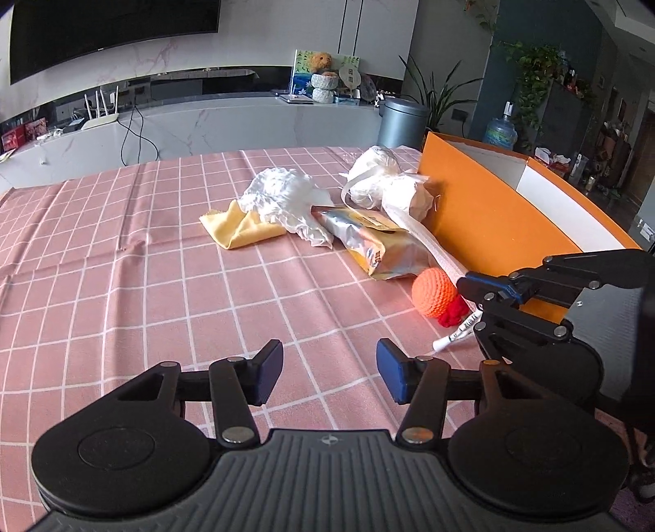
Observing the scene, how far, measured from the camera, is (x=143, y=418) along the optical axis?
58mm

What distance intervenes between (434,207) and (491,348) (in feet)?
0.762

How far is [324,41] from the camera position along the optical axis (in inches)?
53.42

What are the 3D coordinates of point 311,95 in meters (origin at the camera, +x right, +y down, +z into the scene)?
(-0.101, -0.995, 1.515)

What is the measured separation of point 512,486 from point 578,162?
375.2 centimetres

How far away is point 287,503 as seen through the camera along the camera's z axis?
0.138ft

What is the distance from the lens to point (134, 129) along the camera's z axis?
43.03 inches

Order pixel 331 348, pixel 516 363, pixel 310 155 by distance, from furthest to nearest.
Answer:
1. pixel 310 155
2. pixel 331 348
3. pixel 516 363

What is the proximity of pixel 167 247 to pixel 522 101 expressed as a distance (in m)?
2.820

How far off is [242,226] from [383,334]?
0.566 ft

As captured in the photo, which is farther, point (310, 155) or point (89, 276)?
point (310, 155)

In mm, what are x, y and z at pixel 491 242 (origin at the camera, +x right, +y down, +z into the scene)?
(151, -28, 256)

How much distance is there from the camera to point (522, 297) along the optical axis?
16.2cm

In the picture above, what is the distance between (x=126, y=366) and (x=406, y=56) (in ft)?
6.891

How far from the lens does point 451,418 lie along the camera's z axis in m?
0.186

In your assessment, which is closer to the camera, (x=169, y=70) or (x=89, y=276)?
(x=89, y=276)

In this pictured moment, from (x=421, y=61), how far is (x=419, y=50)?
80 mm

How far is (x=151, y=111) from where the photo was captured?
1.141 meters

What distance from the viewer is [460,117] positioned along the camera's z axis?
2023 mm

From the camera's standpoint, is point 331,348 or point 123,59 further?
point 123,59

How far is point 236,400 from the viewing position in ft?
0.241

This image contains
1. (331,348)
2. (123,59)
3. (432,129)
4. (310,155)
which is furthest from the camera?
(432,129)

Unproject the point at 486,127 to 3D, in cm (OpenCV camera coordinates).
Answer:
(133.5, -123.5, 213.1)
